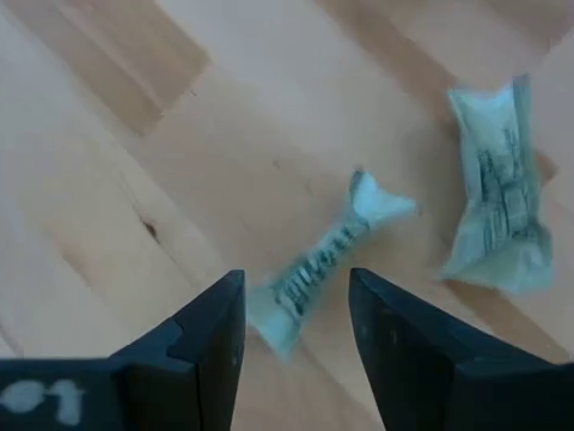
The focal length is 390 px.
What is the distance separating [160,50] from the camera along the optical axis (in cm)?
13.3

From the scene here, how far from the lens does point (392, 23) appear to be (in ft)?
0.391

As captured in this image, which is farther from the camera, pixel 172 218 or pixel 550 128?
pixel 172 218

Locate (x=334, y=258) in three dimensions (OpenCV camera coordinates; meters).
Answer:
(0.013, 0.012, 0.110)

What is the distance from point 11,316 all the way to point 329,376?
4.88 inches

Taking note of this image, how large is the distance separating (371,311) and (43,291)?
4.88 inches

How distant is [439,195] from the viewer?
0.383 feet

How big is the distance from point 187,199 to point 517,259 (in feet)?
0.328

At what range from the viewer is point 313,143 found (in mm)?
124

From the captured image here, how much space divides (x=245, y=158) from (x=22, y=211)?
92 mm

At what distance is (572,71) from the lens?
111 millimetres

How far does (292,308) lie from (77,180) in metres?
0.093

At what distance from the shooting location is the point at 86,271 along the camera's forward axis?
138 millimetres

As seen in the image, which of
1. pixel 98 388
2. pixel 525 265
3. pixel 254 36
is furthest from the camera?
pixel 254 36

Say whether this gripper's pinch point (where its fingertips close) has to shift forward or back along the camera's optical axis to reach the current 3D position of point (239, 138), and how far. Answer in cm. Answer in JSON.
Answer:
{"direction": "forward", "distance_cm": 1.8}

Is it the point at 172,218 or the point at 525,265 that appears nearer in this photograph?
the point at 525,265

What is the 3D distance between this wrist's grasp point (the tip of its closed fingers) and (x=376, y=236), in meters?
0.029

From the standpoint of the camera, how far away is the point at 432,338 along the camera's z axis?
0.222ft

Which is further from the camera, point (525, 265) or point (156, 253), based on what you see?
point (156, 253)

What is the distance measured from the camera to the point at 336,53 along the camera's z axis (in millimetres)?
122

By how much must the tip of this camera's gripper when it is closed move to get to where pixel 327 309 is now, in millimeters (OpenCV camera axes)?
(8, 9, 13)

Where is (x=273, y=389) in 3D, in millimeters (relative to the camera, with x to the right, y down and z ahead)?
(-5, 57, 125)

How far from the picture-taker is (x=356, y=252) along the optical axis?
0.121 meters

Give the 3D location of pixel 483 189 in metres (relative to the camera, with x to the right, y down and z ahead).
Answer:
(0.052, -0.007, 0.105)

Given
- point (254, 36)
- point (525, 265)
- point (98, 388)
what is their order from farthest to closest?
1. point (254, 36)
2. point (525, 265)
3. point (98, 388)

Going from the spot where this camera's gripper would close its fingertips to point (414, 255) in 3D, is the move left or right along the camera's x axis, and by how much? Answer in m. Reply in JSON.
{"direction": "right", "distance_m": 0.034}
